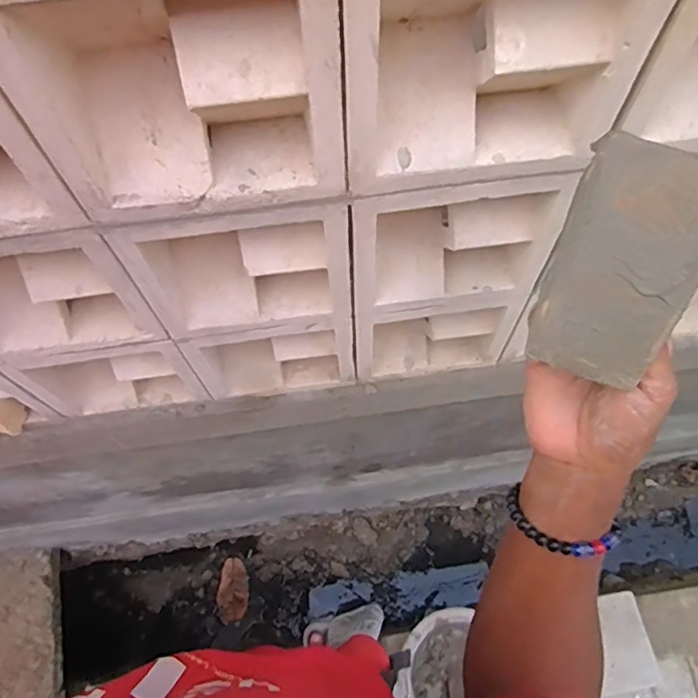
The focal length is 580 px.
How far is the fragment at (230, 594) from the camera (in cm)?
181.5
